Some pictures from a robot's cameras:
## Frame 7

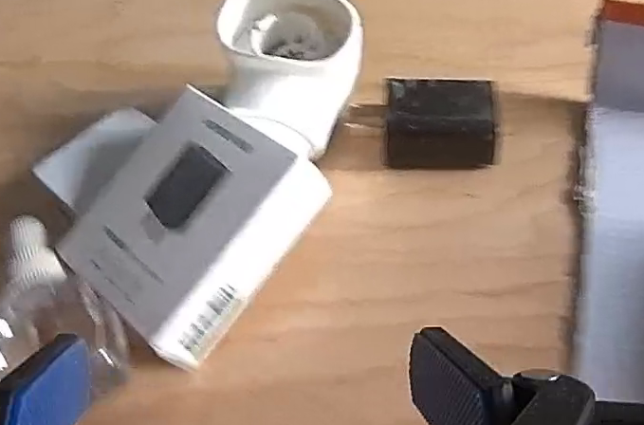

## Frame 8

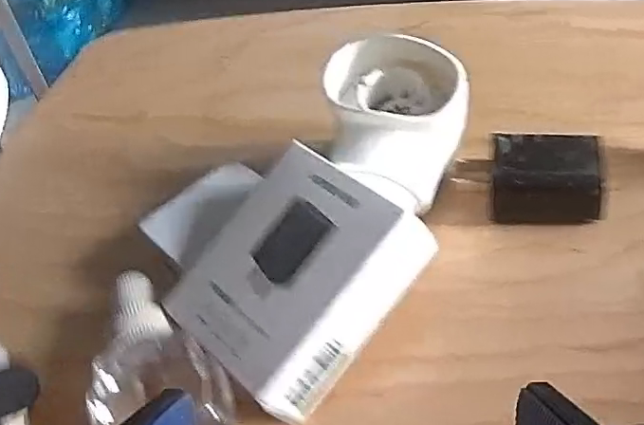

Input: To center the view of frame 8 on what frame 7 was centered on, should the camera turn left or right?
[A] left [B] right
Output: B
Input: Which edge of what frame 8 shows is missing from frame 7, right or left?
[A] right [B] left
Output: B
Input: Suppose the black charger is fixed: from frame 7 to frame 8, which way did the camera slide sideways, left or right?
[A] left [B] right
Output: A
